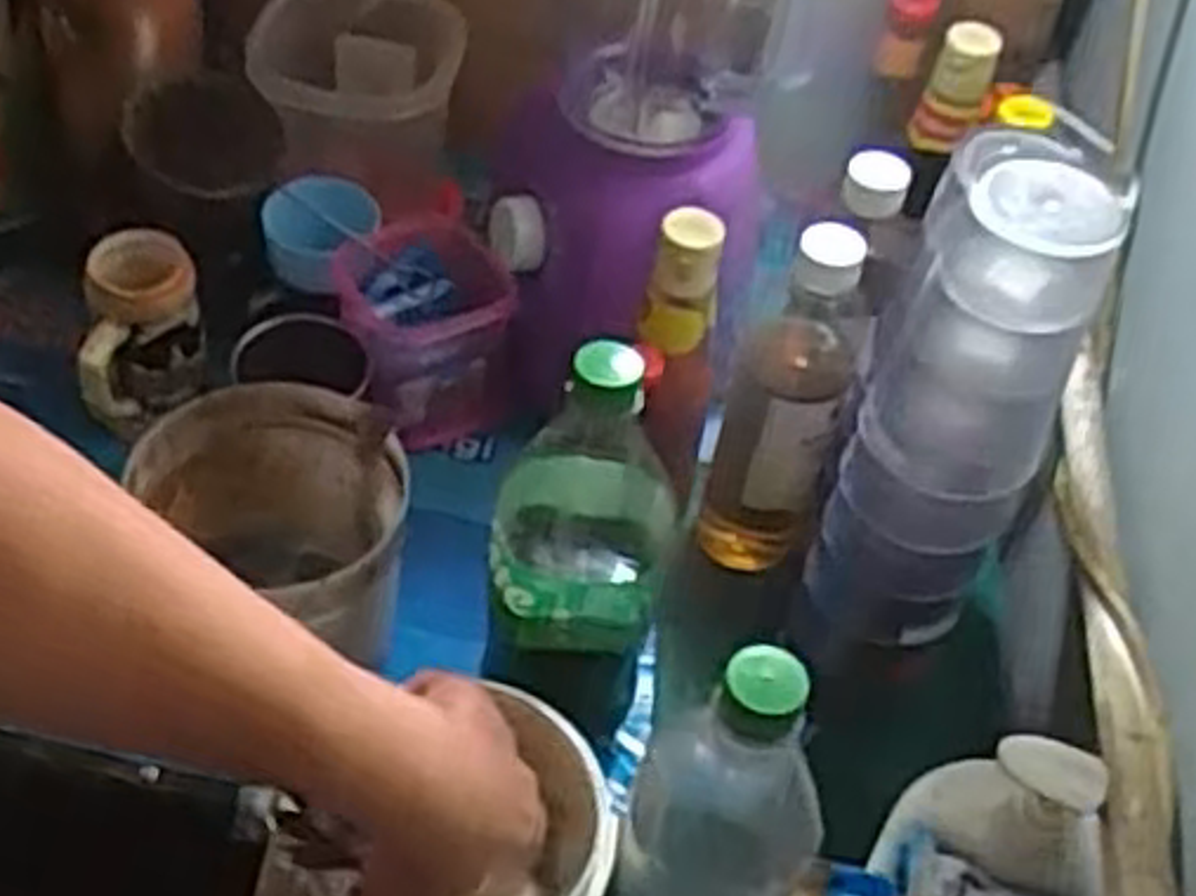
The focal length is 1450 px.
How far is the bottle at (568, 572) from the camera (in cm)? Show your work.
Endpoints: (628, 343), (539, 698)
Physical size ≈ 17.0 cm
Size in the image = sqrt((628 - 539)^2 + (698 - 343)^2) = 366 px
Distance = focal length * physical size / size in the image = 1450 * 17.0 / 366 = 67.3 cm
